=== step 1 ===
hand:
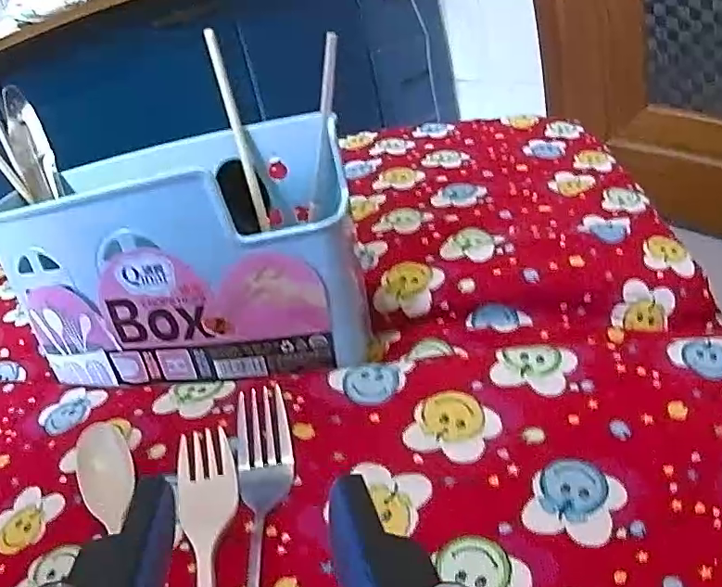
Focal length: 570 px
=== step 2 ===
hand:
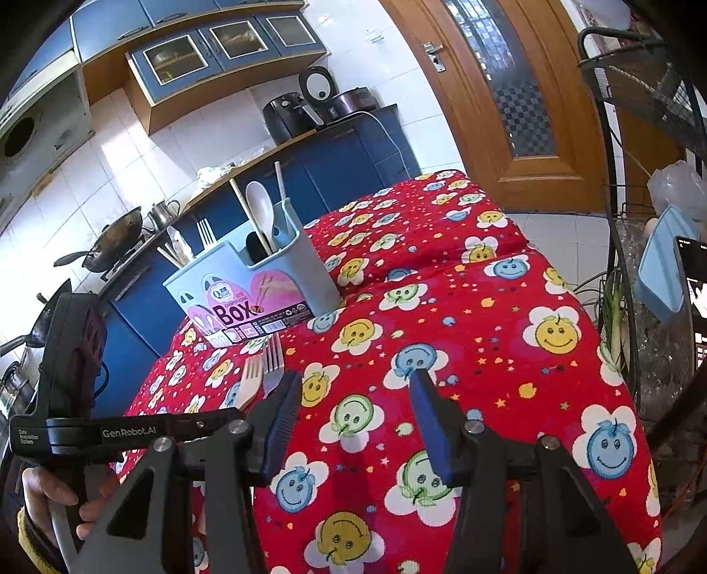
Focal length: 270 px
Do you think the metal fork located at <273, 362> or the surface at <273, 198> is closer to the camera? I'd say the metal fork located at <273, 362>.
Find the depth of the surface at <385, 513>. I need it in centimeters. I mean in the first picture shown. That's 20 cm.
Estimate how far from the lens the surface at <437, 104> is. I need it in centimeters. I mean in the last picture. Its depth is about 109 cm.
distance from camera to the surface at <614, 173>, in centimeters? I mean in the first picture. Estimated at 40 cm.
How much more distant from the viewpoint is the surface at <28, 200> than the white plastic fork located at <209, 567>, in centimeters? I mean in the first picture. 11 cm farther.
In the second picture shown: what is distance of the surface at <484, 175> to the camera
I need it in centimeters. The camera is 122 cm from the surface at <484, 175>.
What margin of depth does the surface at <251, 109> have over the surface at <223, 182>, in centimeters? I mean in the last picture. The surface at <251, 109> is farther by 44 cm.
